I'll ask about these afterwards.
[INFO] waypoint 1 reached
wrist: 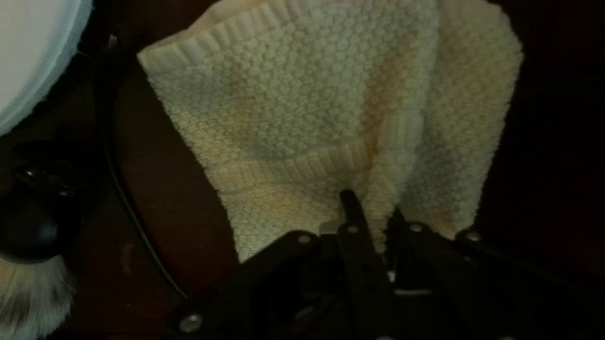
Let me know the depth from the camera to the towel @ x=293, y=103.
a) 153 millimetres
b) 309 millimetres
a
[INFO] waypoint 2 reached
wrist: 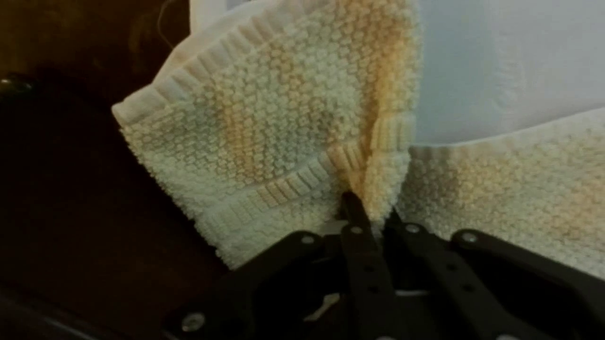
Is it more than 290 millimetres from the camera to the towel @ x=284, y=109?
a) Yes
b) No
b
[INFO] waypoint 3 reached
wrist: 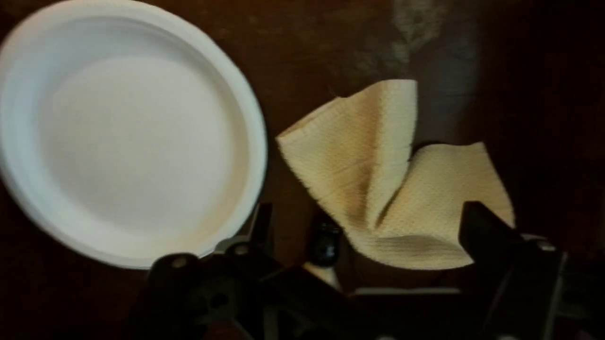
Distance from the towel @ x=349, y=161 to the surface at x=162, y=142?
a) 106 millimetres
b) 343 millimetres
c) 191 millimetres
c
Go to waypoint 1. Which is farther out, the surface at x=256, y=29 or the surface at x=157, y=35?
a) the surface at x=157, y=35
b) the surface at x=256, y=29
a
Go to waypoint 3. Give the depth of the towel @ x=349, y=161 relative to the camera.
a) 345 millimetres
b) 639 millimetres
a
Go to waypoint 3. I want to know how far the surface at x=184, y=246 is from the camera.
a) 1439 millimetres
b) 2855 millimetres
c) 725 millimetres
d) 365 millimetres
d
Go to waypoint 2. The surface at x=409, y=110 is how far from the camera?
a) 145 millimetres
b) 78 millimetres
a
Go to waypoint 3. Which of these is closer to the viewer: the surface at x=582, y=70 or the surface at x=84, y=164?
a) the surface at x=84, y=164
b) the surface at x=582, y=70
b
